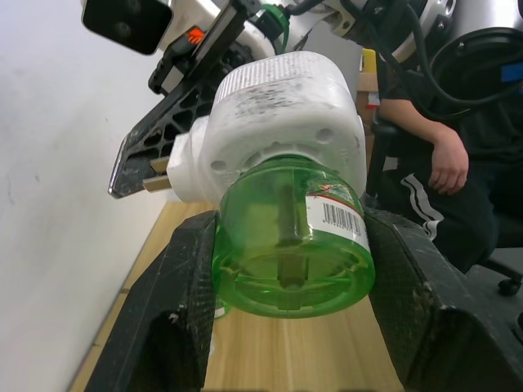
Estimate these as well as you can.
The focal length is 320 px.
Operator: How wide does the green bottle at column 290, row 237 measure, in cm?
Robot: 3.7 centimetres, roughly.
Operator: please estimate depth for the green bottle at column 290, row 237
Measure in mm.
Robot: About 68 millimetres from the camera.
